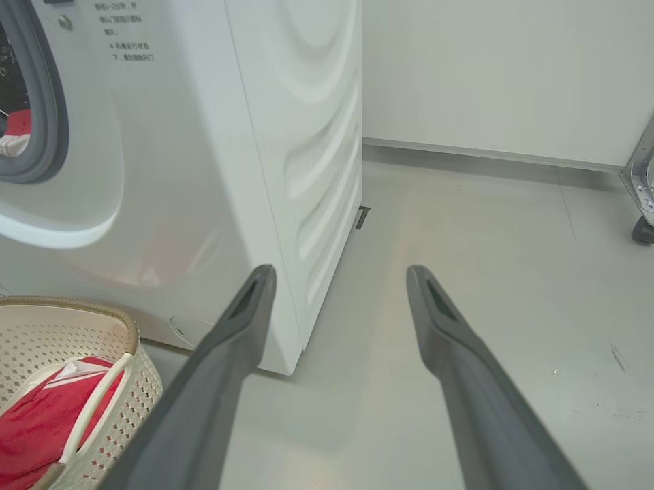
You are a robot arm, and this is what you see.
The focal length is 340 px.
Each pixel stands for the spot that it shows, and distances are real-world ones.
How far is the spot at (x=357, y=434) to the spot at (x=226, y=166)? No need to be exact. 370 mm.
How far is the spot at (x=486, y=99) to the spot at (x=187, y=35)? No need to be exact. 688 mm.
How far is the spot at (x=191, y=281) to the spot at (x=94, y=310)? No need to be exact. 181 mm.
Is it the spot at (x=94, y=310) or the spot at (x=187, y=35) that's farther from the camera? The spot at (x=94, y=310).
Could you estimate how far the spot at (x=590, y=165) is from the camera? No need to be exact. 739 mm.
